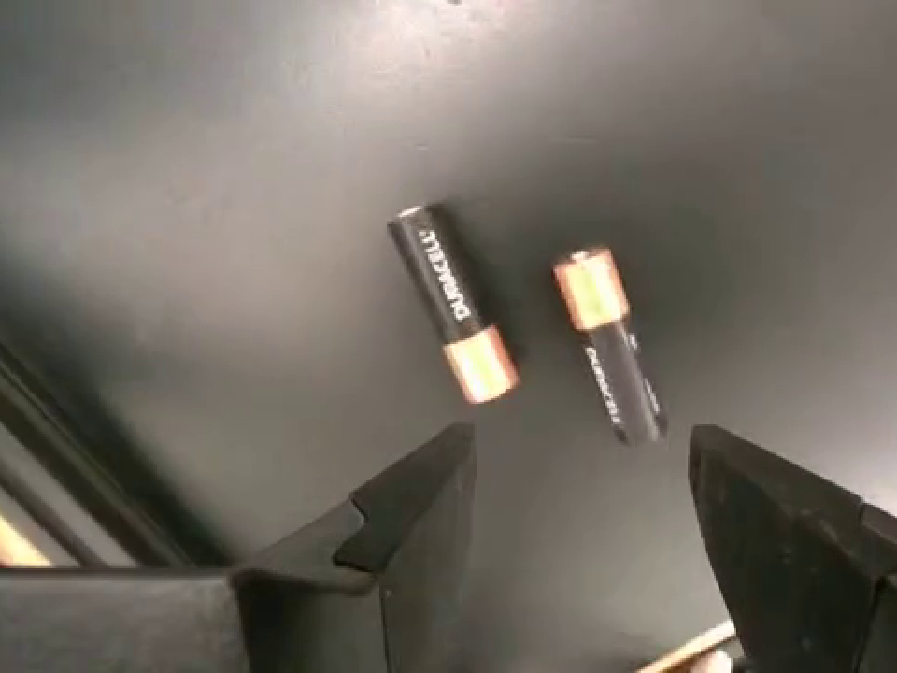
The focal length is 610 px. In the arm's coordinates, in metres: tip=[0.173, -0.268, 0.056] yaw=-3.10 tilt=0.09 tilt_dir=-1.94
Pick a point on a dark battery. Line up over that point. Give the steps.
Dark battery: pixel (473, 344)
Spot straight below the gripper: (556, 350)
Gap right in the image ~ -0.023 m
Gap up in the image ~ 0.004 m
Image right, in the arm's axes = (cos(yaw), sin(yaw)) = (cos(-3.10), sin(-3.10)) = (-0.999, -0.042)
Image up, in the arm's axes = (-sin(yaw), cos(yaw)) = (0.042, -0.999)
Move = gap right * image right + gap up * image up = -0.023 * (-0.999, -0.042) + 0.004 * (0.042, -0.999) = (0.023, -0.003) m
New position = tip + move = (0.173, -0.268) + (0.023, -0.003) = (0.196, -0.271) m
Distance to move = sqrt(0.023**2 + (-0.003)**2) = 0.023 m
Lined up already (within 0.02 m)? 0.023 >= 0.02, so no
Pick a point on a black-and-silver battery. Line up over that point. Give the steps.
Black-and-silver battery: pixel (585, 270)
Spot straight below the gripper: (556, 350)
Gap right in the image ~ 0.006 m
Gap up in the image ~ 0.024 m
Image right, in the arm's axes = (cos(yaw), sin(yaw)) = (cos(-3.10), sin(-3.10)) = (-0.999, -0.042)
Image up, in the arm's axes = (-sin(yaw), cos(yaw)) = (0.042, -0.999)
Move = gap right * image right + gap up * image up = 0.006 * (-0.999, -0.042) + 0.024 * (0.042, -0.999) = (-0.005, -0.024) m
New position = tip + move = (0.173, -0.268) + (-0.005, -0.024) = (0.168, -0.292) m
Distance to move = sqrt((-0.005)**2 + (-0.024)**2) = 0.025 m
Lined up already (within 0.02 m)? 0.025 >= 0.02, so no
